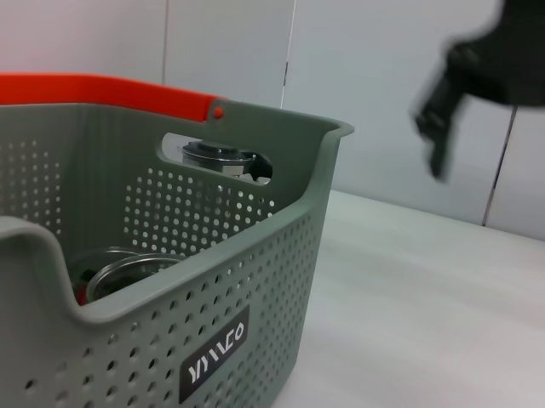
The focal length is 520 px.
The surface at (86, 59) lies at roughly 50.1 cm from the camera.
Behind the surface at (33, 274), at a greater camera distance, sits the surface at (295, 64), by 79.5 cm.
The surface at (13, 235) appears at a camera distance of 11.9 cm.
